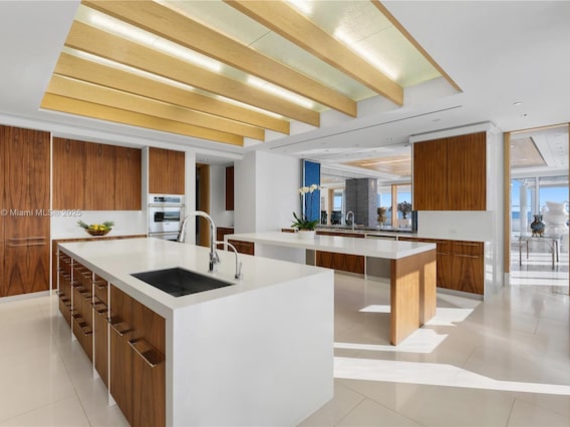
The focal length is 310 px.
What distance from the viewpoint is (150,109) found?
4.08m

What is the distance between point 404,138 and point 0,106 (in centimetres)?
582

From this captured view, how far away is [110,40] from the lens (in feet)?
8.23

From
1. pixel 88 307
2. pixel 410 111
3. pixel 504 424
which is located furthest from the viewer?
pixel 410 111

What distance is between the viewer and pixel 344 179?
1068cm

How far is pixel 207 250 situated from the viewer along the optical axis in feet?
9.55

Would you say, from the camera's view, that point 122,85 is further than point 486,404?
Yes

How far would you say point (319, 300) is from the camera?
193 centimetres

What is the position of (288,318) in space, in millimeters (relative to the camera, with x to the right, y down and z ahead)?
(17, 581, 1713)

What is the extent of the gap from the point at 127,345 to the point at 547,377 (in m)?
2.93

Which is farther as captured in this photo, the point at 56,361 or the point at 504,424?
the point at 56,361

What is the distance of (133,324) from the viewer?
1567 mm

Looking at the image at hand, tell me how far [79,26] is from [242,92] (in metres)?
1.60

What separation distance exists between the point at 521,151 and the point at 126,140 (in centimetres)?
825

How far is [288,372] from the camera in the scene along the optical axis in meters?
1.72

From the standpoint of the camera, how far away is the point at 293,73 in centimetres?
320

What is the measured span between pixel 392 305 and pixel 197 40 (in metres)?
2.83

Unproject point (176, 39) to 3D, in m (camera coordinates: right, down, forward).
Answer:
(-0.81, -1.30, 2.27)

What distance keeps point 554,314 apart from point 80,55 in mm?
5915

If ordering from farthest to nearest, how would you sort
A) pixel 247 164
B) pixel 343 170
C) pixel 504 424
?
pixel 343 170 > pixel 247 164 > pixel 504 424

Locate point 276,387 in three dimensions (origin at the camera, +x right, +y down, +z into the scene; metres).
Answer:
(-0.05, 0.93, 1.66)

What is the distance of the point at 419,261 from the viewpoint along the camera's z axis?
332cm

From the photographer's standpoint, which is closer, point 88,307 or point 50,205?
point 88,307
